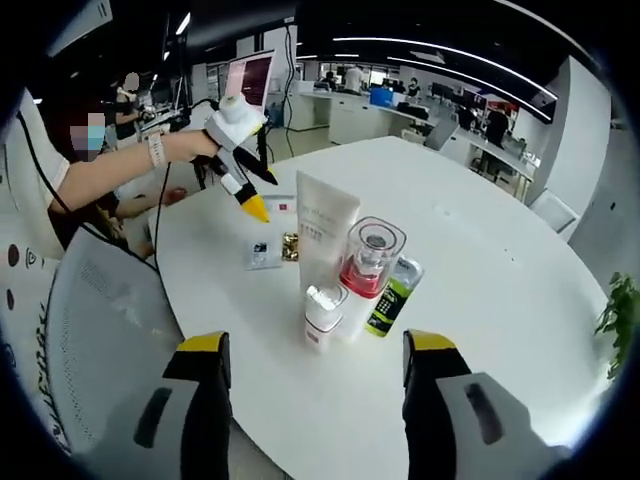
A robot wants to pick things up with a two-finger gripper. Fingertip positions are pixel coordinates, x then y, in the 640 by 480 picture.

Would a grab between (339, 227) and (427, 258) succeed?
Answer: No

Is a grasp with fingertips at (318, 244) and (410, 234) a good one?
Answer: Yes

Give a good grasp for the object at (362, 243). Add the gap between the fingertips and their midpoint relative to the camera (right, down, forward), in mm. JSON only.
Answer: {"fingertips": [[365, 213], [405, 280]], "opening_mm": 72, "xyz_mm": [50, 1, 152]}

